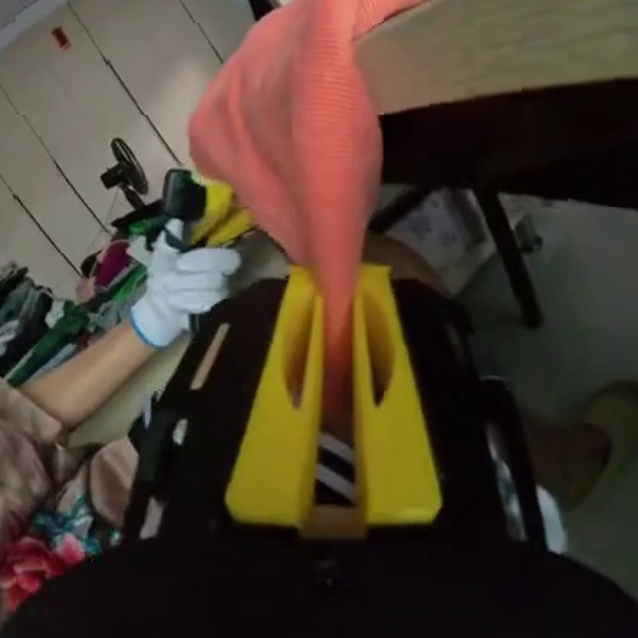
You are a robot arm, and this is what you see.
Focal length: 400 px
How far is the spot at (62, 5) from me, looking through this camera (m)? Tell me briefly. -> The z-distance from the camera to the spot at (62, 5) is 2.48 m.
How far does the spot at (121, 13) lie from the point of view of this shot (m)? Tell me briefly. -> In this image, the depth of the spot at (121, 13) is roughly 2.72 m.
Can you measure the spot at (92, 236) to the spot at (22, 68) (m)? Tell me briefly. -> The spot at (92, 236) and the spot at (22, 68) sit about 1.68 m from each other.
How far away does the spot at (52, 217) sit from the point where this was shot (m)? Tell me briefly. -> In this image, the depth of the spot at (52, 217) is roughly 3.10 m.
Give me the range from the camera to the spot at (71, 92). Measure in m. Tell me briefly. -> The spot at (71, 92) appears at a camera distance of 2.81 m.
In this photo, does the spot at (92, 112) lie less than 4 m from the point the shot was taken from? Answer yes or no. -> yes
